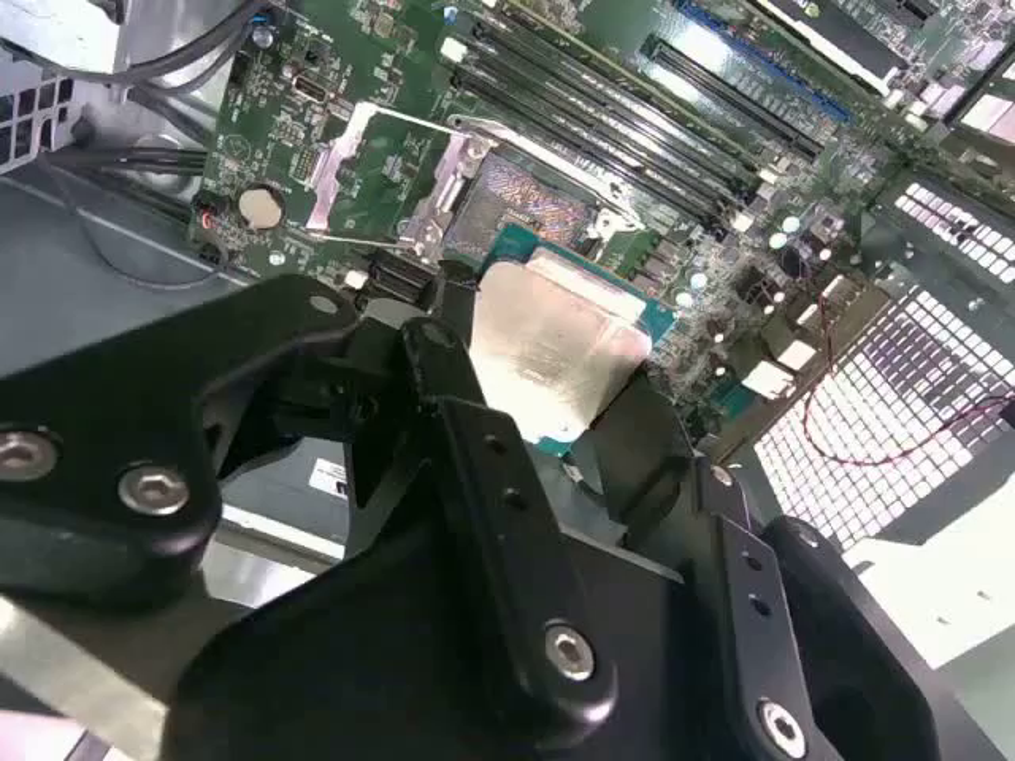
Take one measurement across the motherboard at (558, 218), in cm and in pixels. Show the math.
Real size ≈ 31.8 cm
Edge pixels: (194, 218), (863, 218)
Size in the image = 863 - 194 = 669 px
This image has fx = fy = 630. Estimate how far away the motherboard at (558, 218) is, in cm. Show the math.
Distance from the camera = focal length · real size / size in the image = 630 · 31.8 / 669 = 29.9 cm
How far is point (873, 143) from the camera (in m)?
0.28
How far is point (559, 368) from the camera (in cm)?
14.5
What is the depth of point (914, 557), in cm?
22.4
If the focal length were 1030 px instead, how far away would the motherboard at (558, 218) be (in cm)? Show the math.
Distance from the camera = focal length · real size / size in the image = 1030 · 31.8 / 669 = 49.0 cm
